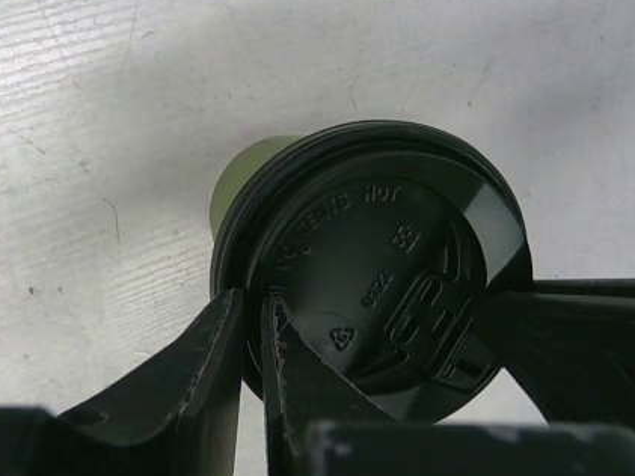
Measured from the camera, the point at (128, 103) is 23.3 cm away.
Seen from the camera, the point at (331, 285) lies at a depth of 15.4 cm.
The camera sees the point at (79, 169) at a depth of 23.3 cm.
